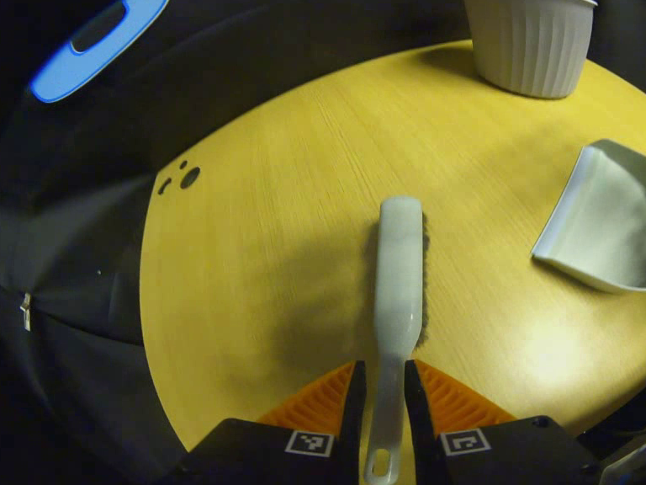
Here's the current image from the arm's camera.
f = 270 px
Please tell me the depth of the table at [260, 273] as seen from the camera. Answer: Around 285 mm.
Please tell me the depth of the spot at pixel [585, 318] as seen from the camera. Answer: Around 132 mm.
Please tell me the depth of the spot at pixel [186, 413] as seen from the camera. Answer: Around 254 mm.
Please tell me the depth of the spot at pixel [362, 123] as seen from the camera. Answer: Around 329 mm.
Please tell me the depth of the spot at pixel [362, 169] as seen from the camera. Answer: Around 289 mm.
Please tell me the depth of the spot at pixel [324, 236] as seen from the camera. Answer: Around 272 mm.
